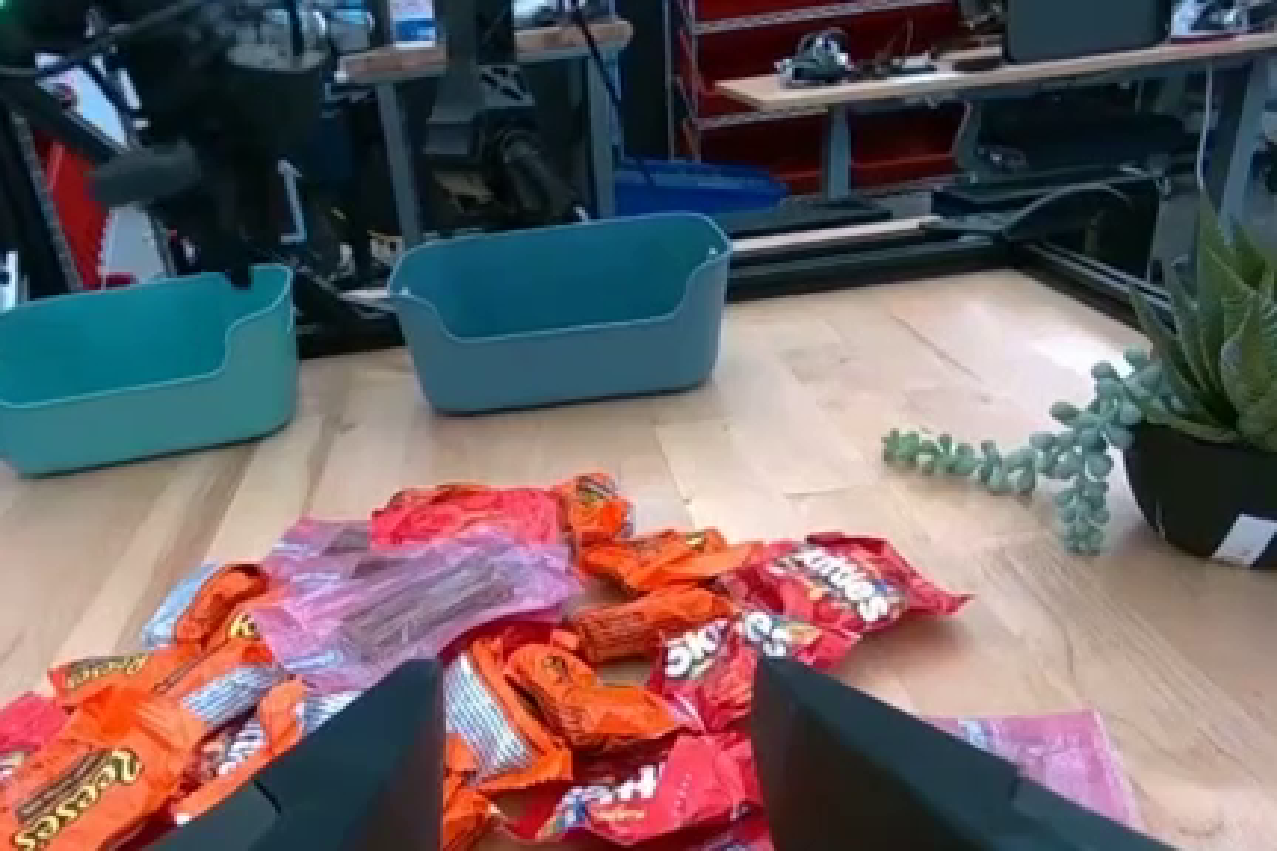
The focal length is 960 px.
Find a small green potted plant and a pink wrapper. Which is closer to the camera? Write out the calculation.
Small green potted plant: pixel (1272, 418), depth ≈ 31.2 cm
Pink wrapper: pixel (379, 607), depth ≈ 35.2 cm
Compare the depths: 31.2 < 35.2
Closer: small green potted plant
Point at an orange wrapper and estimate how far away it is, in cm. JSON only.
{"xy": [610, 716], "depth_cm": 29.0}
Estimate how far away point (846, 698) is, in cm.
9.3
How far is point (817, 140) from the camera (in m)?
3.553
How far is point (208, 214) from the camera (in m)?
0.570
